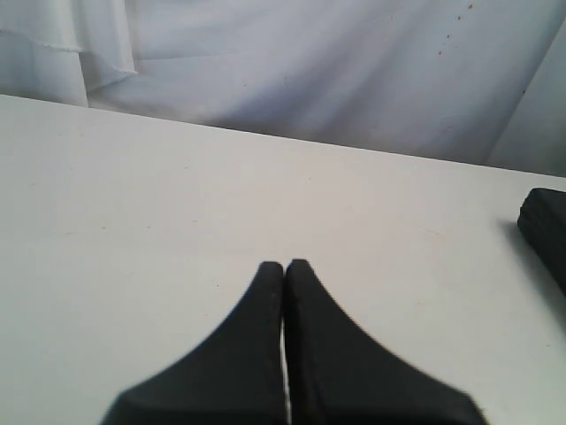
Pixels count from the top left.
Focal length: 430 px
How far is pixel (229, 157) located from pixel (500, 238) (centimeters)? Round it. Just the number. 36
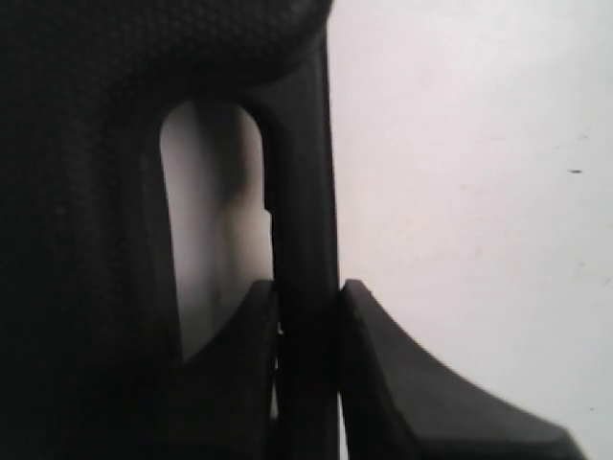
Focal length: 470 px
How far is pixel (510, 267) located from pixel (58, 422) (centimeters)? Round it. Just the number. 13
